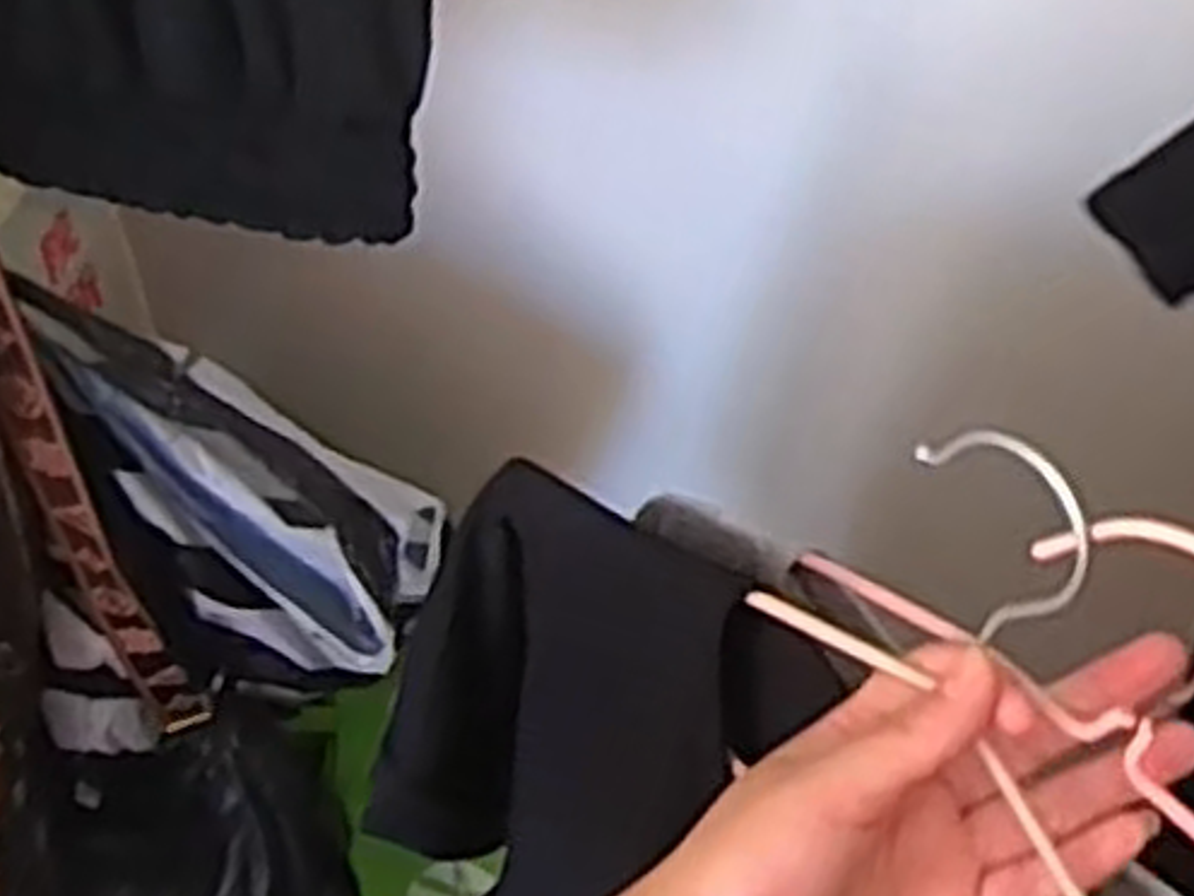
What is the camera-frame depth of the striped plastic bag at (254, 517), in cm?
90.6
